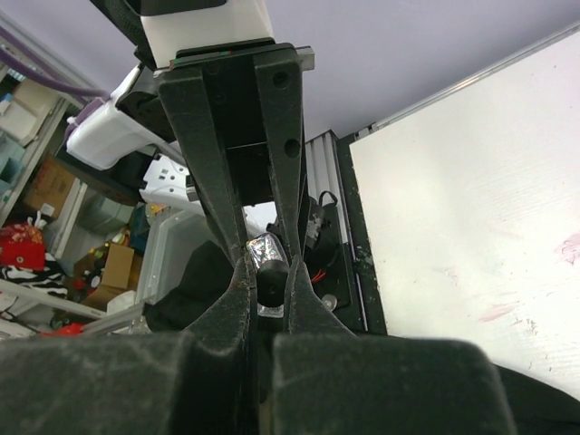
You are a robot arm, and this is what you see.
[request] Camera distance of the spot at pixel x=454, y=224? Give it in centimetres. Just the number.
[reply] 51
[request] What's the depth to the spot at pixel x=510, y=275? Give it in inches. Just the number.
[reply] 17
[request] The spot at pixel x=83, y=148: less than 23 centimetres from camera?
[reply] No
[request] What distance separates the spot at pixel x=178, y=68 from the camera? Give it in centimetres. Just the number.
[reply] 16
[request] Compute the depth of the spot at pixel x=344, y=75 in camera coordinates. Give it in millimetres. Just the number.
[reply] 660
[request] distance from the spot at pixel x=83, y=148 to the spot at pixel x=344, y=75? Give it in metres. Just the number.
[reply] 0.46
